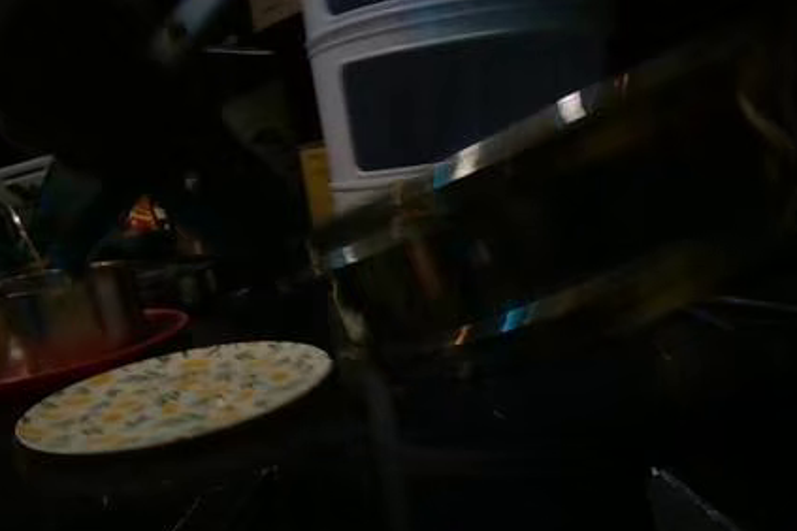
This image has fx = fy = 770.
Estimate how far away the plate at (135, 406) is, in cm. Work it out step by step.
True size: about 17.2 cm
Edges: (15, 433), (330, 363)
Size in the image = sqrt((330 - 15)^2 + (433 - 363)^2) = 323 px
Depth = focal length * true size / size in the image = 770 * 17.2 / 323 = 41.0 cm
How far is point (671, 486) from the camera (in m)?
0.10
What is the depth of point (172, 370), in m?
0.48
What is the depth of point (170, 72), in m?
0.24
